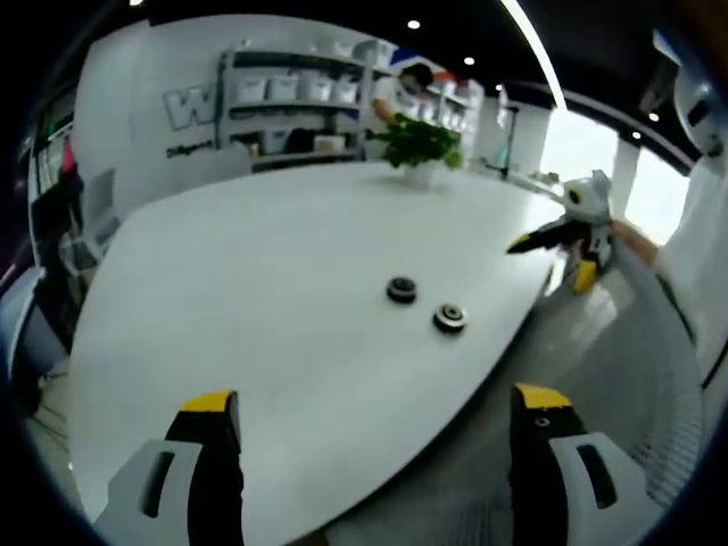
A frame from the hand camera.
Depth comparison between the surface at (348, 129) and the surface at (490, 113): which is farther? the surface at (490, 113)
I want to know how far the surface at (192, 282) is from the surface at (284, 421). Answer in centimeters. roughly 27.6 cm
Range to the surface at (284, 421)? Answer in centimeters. roughly 17.6 cm
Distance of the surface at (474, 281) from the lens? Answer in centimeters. roughly 38.7 cm
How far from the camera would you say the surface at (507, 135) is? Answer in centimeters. roughly 367.4 cm
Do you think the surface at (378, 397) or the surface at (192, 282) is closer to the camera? the surface at (378, 397)
